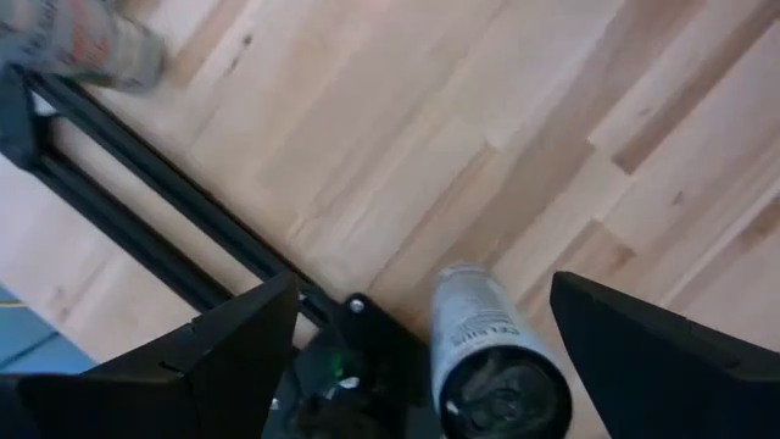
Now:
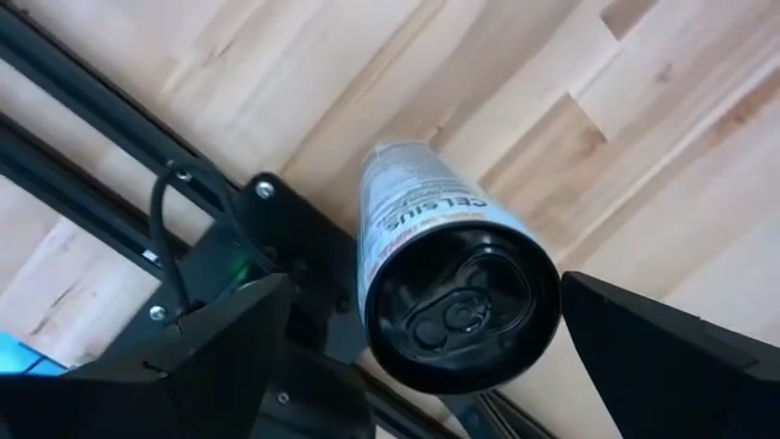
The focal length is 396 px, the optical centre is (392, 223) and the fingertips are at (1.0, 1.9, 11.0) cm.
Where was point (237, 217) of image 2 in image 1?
[336, 327]
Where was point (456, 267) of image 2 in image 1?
[498, 374]
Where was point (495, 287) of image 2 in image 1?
[525, 390]
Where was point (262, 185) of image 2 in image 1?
[355, 302]
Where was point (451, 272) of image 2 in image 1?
[495, 377]
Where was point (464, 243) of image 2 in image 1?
[504, 358]
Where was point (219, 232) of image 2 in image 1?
[323, 338]
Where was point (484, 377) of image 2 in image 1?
out of view
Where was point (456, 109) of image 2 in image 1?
[501, 237]
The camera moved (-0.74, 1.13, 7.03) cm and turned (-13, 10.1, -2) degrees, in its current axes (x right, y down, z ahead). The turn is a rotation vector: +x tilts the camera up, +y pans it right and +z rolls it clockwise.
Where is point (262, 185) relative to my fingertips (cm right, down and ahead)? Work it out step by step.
Same point in image 1: (355, 302)
Lens distortion: small
Corrected for the turn = (355, 302) rotated by (13, -10.1, 2) degrees = (283, 209)
Parallax in y = 209 - 185 = 24 px
Pixels from centre = 209 - 223 = -14 px
Depth = (focal length · move down - pixels from centre · move ahead) / parallax = (396 · 1.13 - (-14) · 7.03) / 24 = (447.48 - (-98.42)) / 24 = 545.9 / 24 = 22.7 cm
Right of the camera = (x - centre x) · depth / focal length = (262 - 392) · 22.7 / 396 = -7.5 cm
Down from the camera = (y - centre y) · depth / focal length = (185 - 223) · 22.7 / 396 = -2.2 cm
Offset = (right, down, depth) - fingertips = (-7.5, -2.2, 22.7) - (1.0, 1.9, 11.0) = (-8.5, -4.1, 11.7) cm
Between the fingers? no
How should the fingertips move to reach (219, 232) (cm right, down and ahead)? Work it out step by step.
Same point in image 1: (323, 338)
Lens distortion: small
Corrected for the turn = (323, 338) rotated by (13, -10.1, 2) degrees = (249, 244)
Parallax in x = 249 - 219 = 30 px
Pixels from centre = 249 - 392 = -143 px
Depth = (focal length · move right - pixels from centre · move ahead) / parallax = (396 · (-0.74) - (-143) · 7.03) / 30 = (-293.04 - (-1005.29)) / 30 = 712.25 / 30 = 23.7 cm
Right of the camera = (x - centre x) · depth / focal length = (219 - 392) · 23.7 / 396 = -10.4 cm
Down from the camera = (y - centre y) · depth / focal length = (232 - 223) · 23.7 / 396 = 0.5 cm
Offset = (right, down, depth) - fingertips = (-10.4, 0.5, 23.7) - (1.0, 1.9, 11.0) = (-11.4, -1.4, 12.7) cm
Between the fingers? no
